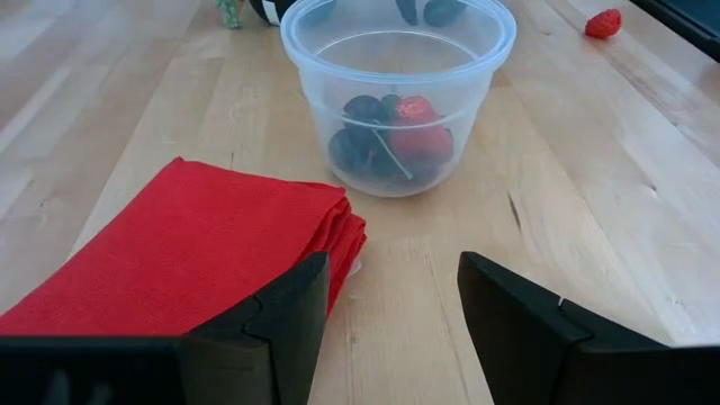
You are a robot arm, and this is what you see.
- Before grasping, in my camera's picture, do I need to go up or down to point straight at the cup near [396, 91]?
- Nudge it up.
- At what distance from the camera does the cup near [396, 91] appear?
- It's about 15.3 centimetres away.
